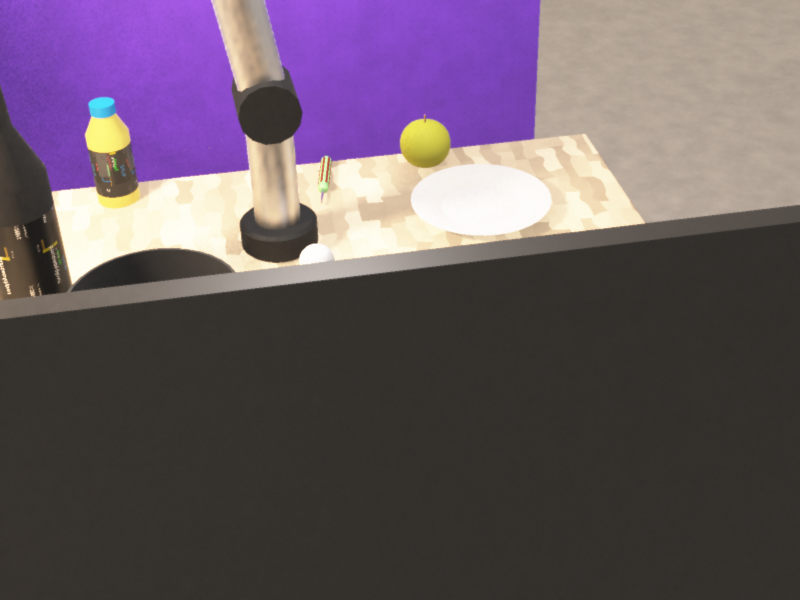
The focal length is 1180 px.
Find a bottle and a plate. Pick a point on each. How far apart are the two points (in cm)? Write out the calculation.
Bottle: at (111, 156), depth ≈ 141.4 cm
Plate: at (481, 199), depth ≈ 144.2 cm
Difference across the image ≈ 44.8 cm
Depth difference = 144.2 - 141.4 = 2.8 cm
Straight-line distance = sqrt(difference across the image^2 + depth difference^2) = sqrt(44.8^2 + 2.8^2) = 44.9 cm
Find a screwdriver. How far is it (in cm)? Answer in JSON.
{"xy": [324, 176], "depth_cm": 148.0}
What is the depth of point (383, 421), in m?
0.791
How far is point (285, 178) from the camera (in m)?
1.305
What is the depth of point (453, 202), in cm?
143.8
